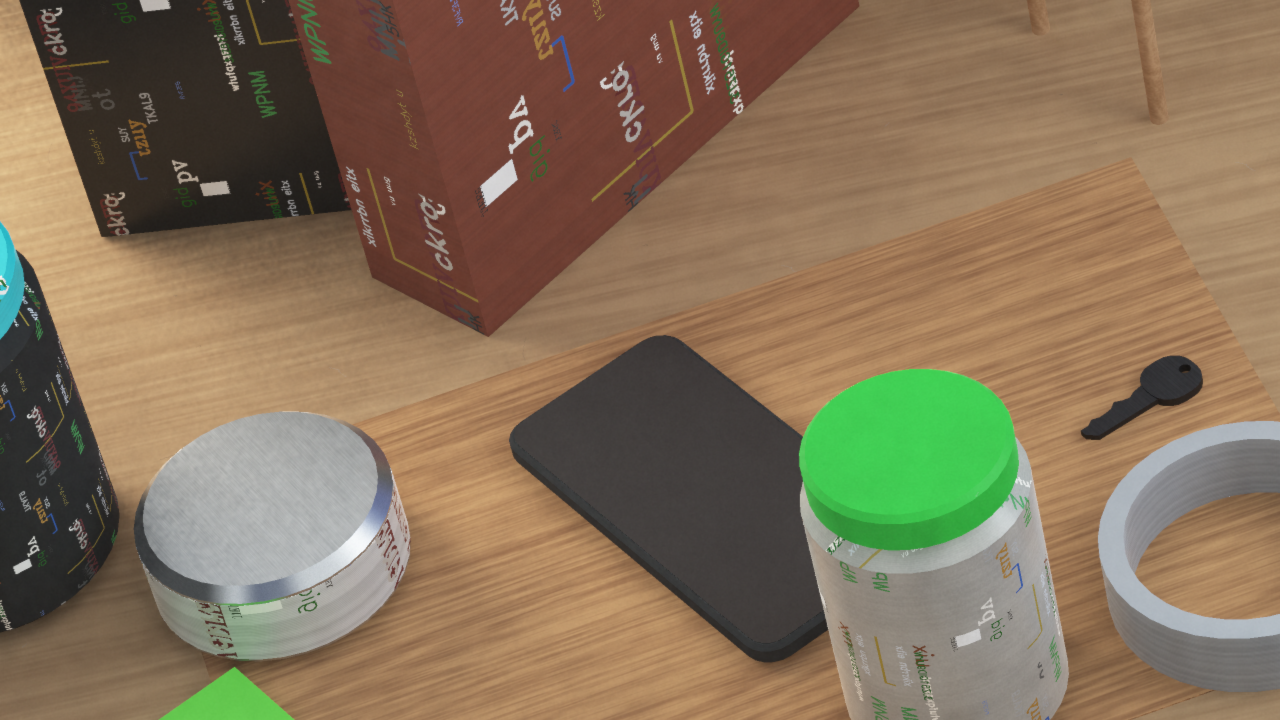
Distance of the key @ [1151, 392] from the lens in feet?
5.6 feet.
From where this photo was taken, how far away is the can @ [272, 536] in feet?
5.6 feet.
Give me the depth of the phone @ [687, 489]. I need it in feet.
5.6 feet.
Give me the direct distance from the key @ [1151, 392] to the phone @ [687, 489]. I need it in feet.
0.5 feet.
